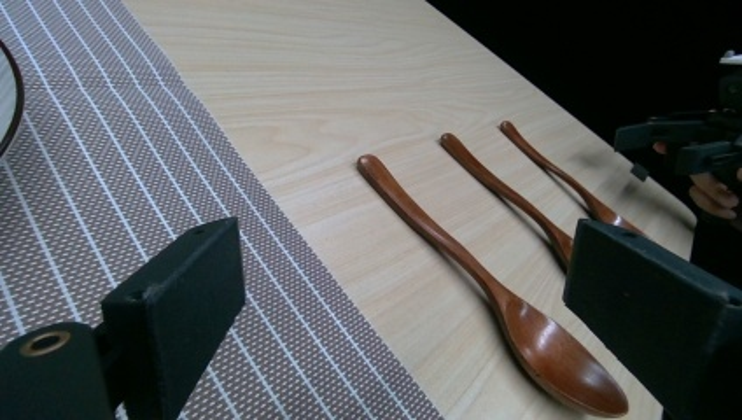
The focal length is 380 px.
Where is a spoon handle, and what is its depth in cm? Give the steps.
Pixel: (371, 168)
Endpoints: (359, 158), (505, 304)
Apparent span = sqrt((505 - 359)^2 + (304 - 158)^2) = 206 px
True span: about 11.8 cm
Distance from the camera = focal length * true span / apparent span = 380 * 11.8 / 206 = 21.8 cm
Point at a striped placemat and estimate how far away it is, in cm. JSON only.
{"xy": [125, 170], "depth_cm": 16.4}
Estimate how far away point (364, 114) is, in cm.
28.7
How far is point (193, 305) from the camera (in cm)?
7.1
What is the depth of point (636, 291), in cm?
7.1
